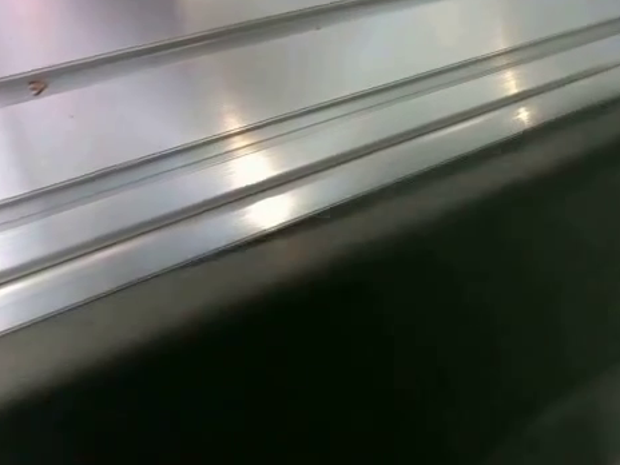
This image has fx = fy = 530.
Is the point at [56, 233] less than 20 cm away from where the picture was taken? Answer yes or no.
Yes.
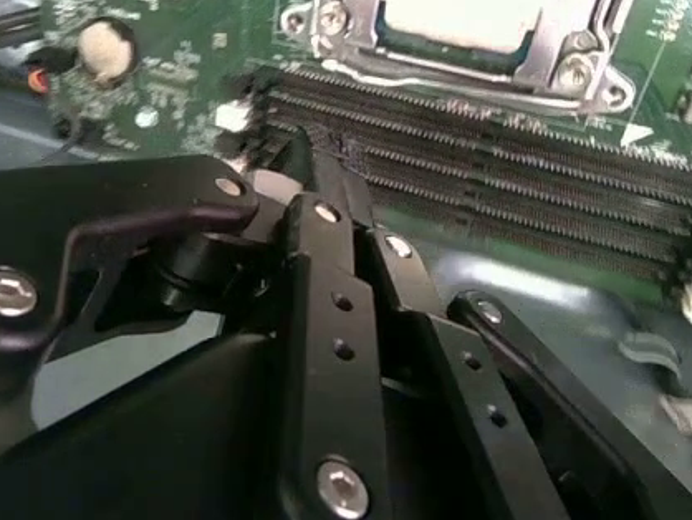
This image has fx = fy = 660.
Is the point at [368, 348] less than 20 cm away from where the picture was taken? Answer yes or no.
Yes.
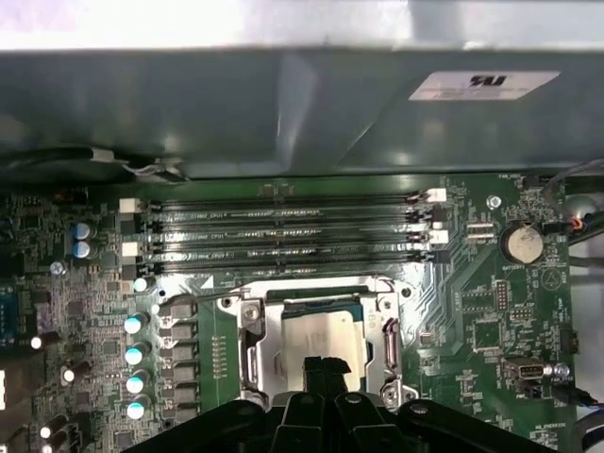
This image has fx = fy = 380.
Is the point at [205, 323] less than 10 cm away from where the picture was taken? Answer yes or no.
No.
